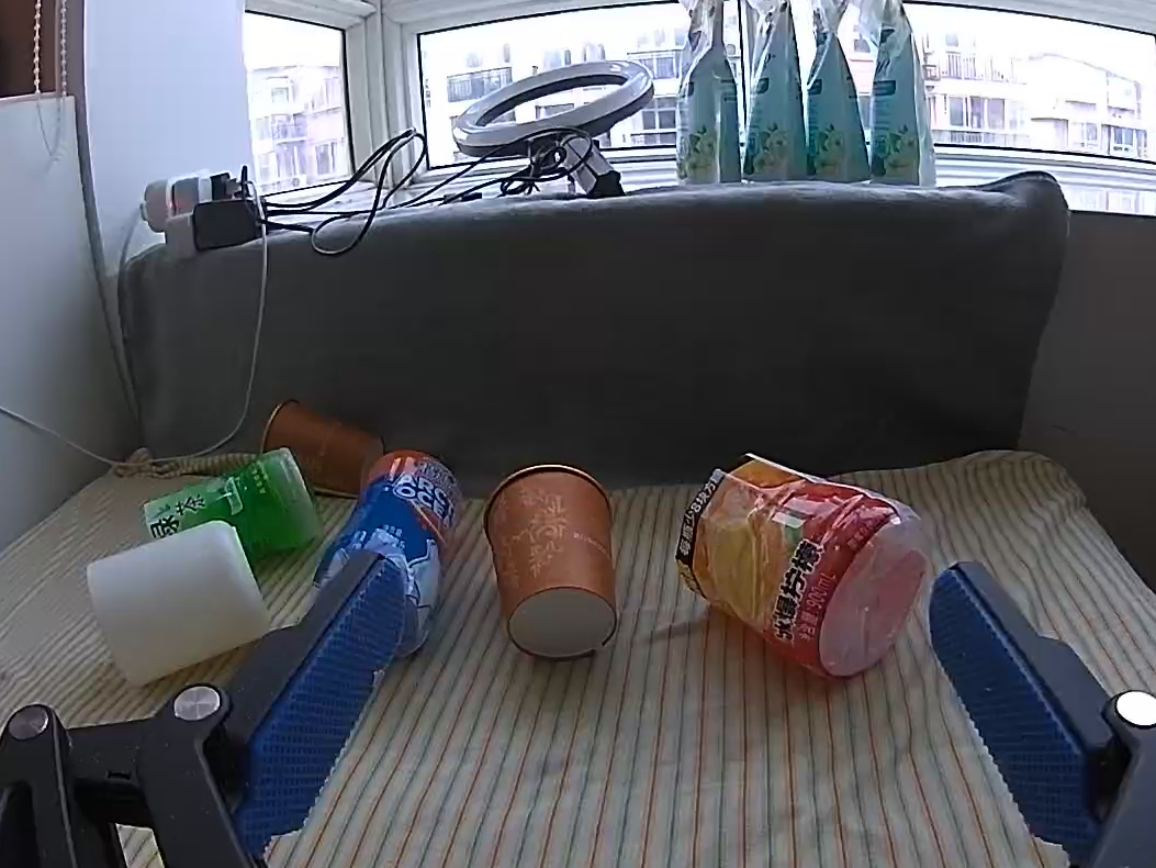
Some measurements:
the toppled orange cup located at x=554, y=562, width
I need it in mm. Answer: 59
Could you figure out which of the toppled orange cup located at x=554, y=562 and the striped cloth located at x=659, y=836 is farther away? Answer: toppled orange cup
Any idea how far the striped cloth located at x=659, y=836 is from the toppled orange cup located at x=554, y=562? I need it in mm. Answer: 136
